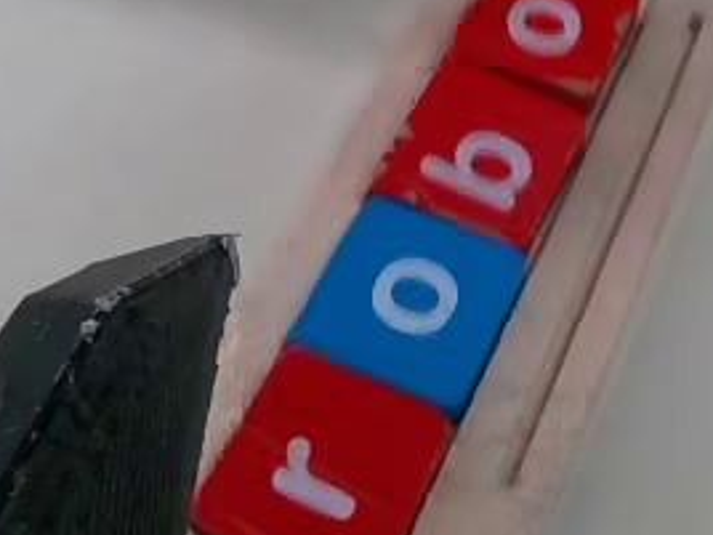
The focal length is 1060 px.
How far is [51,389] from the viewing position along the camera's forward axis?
7.1cm

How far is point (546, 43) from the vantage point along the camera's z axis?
0.652 ft

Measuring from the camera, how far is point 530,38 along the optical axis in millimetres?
200

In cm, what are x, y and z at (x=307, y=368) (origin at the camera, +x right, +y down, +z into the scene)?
(-0.8, 1.6, 17.4)

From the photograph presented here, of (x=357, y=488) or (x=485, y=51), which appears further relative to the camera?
(x=485, y=51)

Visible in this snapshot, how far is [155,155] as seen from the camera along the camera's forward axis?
20.5cm

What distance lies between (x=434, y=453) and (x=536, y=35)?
0.276ft

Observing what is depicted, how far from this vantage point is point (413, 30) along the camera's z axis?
0.702 feet

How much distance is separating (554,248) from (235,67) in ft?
0.246

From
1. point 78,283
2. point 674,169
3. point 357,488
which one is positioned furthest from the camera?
point 674,169

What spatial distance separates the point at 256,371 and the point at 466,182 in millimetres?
49

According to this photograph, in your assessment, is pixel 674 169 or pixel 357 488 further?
pixel 674 169

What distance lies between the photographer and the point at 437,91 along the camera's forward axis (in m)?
0.198

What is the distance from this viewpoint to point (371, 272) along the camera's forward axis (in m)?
0.182

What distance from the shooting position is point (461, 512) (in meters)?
0.166

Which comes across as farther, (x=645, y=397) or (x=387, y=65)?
(x=387, y=65)

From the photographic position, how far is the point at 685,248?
189 mm

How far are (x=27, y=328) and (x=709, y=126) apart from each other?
15.7 centimetres

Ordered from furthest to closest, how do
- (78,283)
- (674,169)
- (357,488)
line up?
(674,169) > (357,488) > (78,283)

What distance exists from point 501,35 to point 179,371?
0.131 m

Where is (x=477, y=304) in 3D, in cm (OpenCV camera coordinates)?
(2.1, 0.6, 17.8)

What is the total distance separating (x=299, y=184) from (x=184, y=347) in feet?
0.361

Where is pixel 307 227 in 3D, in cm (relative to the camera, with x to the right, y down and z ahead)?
(-0.8, -0.7, 19.3)
